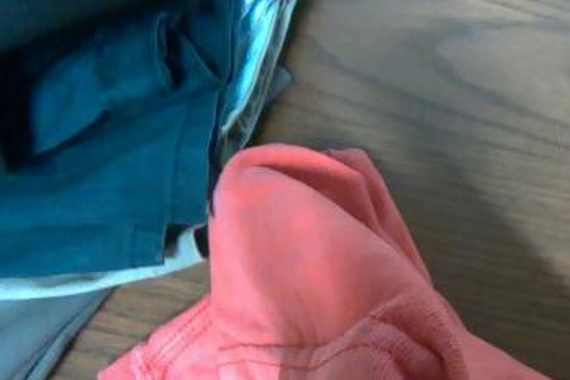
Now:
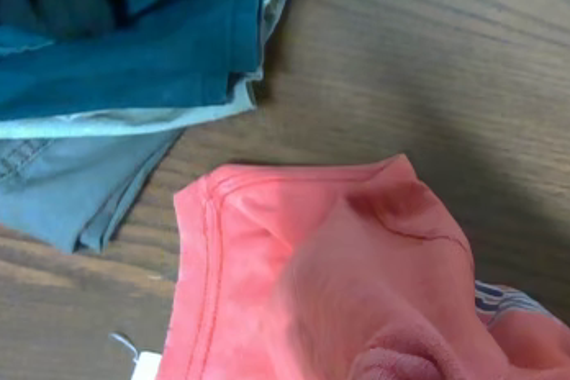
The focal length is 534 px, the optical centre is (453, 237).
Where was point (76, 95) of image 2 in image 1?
out of view
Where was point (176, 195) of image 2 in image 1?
[101, 372]
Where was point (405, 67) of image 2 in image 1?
[406, 188]
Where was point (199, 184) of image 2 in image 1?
[132, 355]
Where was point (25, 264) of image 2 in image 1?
out of view
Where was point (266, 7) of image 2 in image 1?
[227, 130]
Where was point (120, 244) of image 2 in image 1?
out of view
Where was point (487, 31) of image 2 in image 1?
[506, 142]
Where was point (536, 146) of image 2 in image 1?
[567, 285]
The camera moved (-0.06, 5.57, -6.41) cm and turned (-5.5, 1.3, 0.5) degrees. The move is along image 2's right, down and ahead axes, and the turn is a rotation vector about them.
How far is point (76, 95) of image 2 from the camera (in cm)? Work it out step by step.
In image 1: out of view, so can't triangulate
Depth ≈ 23.4 cm
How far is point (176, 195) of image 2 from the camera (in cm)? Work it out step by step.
In image 1: (101, 372)
Lens distortion: small
Corrected for the turn = (101, 372) rotated by (5.5, -1.3, -0.5) degrees = (92, 323)
Shift in y = 323 - 195 = 128 px
Pixels from centre = 323 - 237 = 86 px
Depth = (focal length * move down - pixels from centre * move ahead) / shift = (534 * 5.57 - 86 * (-6.41)) / 128 = (2974.38 - (-551.26)) / 128 = 3525.64 / 128 = 27.5 cm
